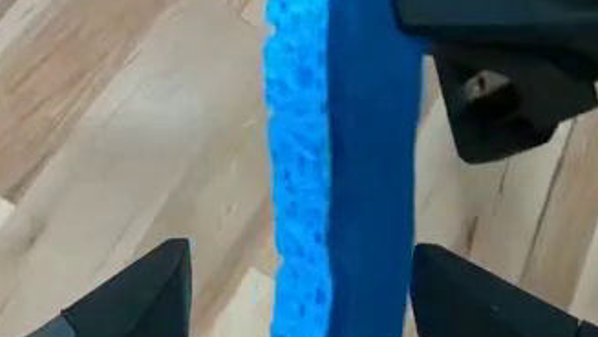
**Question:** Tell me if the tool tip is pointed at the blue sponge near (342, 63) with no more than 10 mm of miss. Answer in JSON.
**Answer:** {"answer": false}

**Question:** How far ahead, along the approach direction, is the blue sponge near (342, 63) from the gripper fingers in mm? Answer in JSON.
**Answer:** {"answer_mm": 30}

